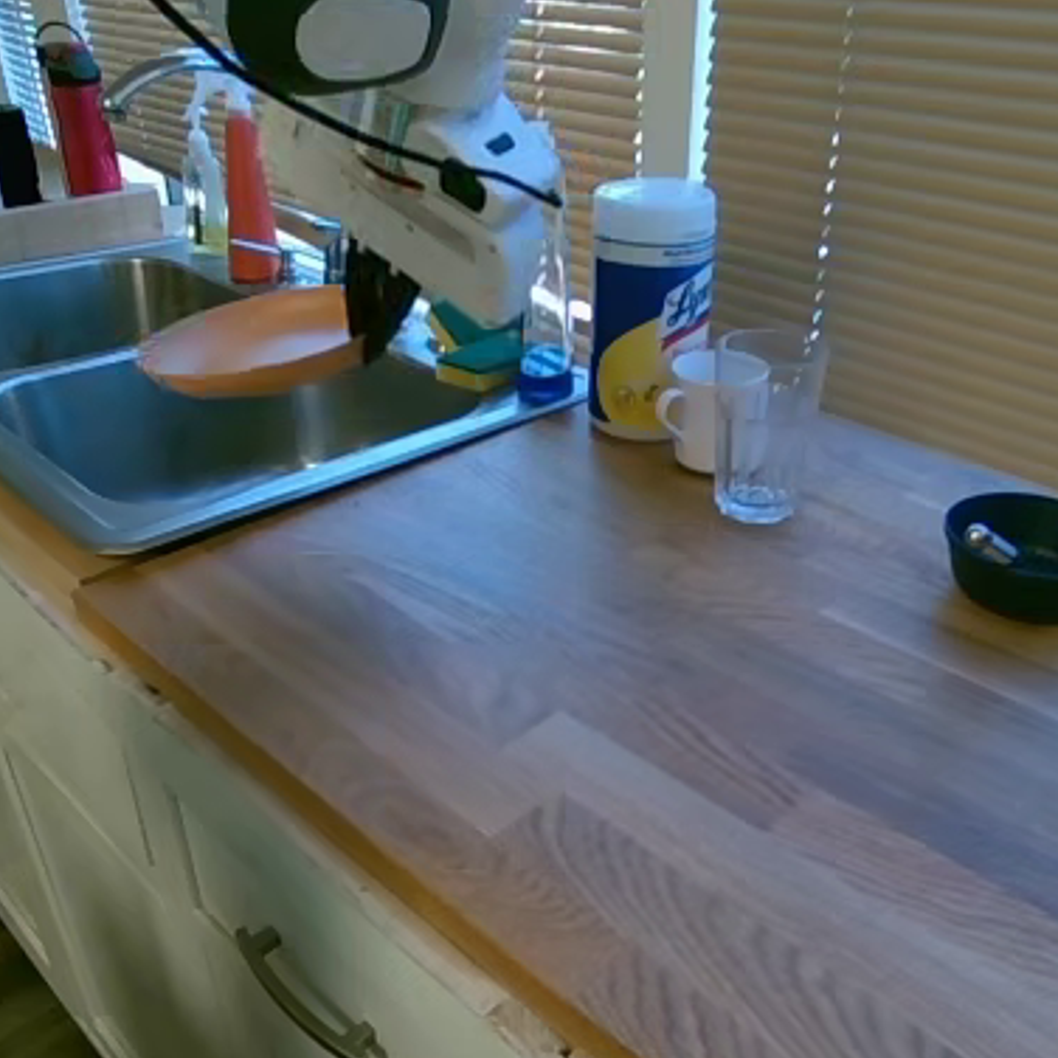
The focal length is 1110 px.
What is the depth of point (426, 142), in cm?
59.8
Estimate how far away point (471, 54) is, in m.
0.574
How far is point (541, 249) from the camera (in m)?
0.656
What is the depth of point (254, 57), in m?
0.510
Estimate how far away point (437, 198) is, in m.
0.628
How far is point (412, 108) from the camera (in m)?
0.589
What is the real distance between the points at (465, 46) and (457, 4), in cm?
2.5
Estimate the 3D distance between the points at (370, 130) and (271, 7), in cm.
12.2
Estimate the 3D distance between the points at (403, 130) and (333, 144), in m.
0.087
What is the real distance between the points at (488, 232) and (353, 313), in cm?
15.9
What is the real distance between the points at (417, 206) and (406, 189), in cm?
1.1
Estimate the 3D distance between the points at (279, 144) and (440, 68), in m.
0.159
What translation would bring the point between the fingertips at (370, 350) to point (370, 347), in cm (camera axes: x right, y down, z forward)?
0.3, 0.2, -1.9
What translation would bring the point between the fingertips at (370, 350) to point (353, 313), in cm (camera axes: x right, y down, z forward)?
-0.6, -1.8, -2.9
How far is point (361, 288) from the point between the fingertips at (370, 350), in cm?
5.7
